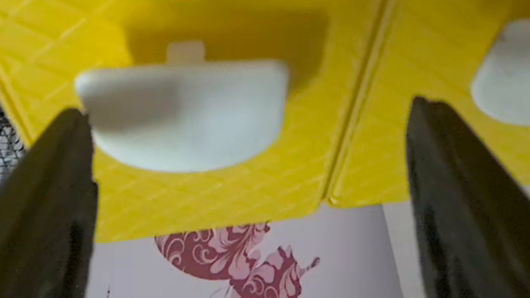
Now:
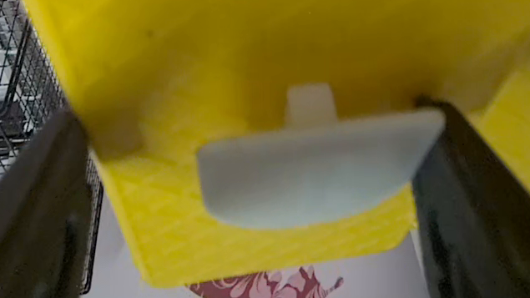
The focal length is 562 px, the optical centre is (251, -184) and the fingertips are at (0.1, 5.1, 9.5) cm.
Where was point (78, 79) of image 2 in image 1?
out of view
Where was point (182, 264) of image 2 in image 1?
[115, 217]
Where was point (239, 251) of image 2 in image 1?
[167, 207]
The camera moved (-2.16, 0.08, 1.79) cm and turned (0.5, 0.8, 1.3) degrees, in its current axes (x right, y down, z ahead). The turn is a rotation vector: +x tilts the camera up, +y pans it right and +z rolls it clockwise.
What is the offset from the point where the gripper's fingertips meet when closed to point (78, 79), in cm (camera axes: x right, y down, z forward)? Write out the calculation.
In image 1: out of view, so can't triangulate
Depth by eye ~ 8.1 cm
Right of the camera ~ -2.5 cm
Down from the camera ~ 3.5 cm
From the fingertips = (right, down, depth) - fingertips = (-2.5, 3.5, 8.1) - (0.1, 5.1, 9.5) = (-2.6, -1.6, -1.4) cm
Between the fingers? no
